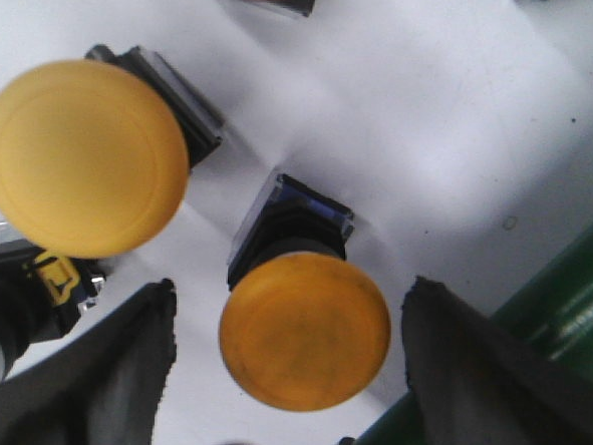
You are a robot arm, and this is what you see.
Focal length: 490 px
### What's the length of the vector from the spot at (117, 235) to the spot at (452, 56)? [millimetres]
I get 125 millimetres.

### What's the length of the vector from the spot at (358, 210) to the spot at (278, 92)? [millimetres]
I get 51 millimetres.

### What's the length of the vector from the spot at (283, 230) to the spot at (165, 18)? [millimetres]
I get 77 millimetres.

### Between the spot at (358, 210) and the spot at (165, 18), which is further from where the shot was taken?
The more distant is the spot at (358, 210).

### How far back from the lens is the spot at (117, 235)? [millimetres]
That's 96 millimetres.

